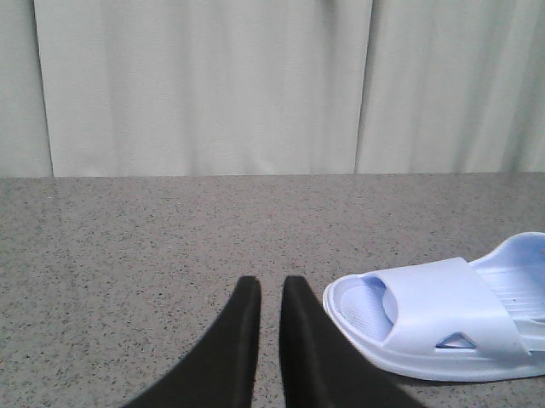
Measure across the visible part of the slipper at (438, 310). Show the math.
Real size ≈ 9.5 cm
Edges: (433, 263), (446, 380)
Size in pixels = √((446 − 433)² + (380 − 263)²) = 118 px
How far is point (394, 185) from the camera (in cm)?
63.5
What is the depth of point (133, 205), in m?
0.52
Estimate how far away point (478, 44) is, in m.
0.62
